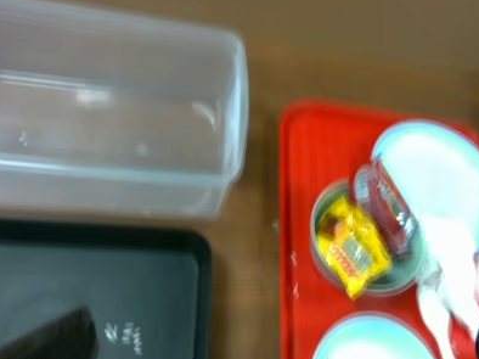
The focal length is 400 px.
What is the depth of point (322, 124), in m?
0.52
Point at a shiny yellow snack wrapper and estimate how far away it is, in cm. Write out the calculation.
Pixel: (353, 248)
Edge pixels: (326, 263), (376, 227)
Span in the image = sqrt((376 - 326)^2 + (263 - 227)^2) = 62 px
Physical span ≈ 5.8 cm
Depth = focal length * physical span / span in the image = 400 * 5.8 / 62 = 37.4 cm
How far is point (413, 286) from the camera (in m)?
0.42
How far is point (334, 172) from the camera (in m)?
0.48
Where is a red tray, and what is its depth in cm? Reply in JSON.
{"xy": [331, 132], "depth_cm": 51.8}
